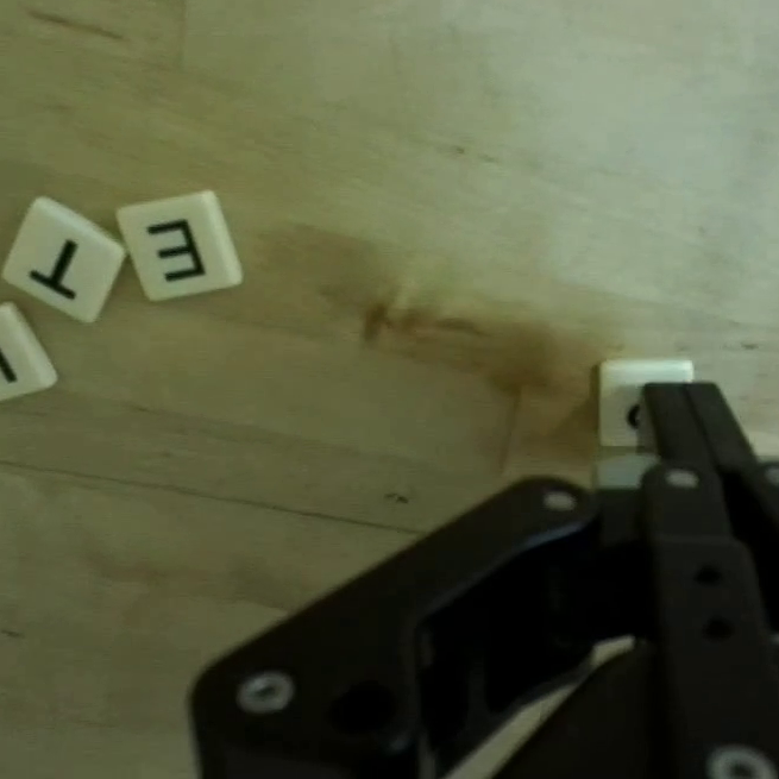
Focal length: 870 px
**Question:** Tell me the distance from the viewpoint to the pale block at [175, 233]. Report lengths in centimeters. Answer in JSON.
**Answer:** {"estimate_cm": 16.7}

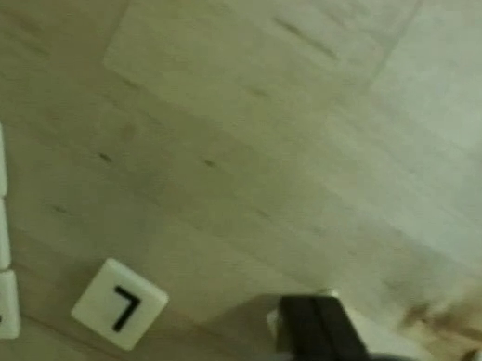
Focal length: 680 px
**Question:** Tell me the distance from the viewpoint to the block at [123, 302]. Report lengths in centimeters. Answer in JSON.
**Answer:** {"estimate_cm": 17.4}

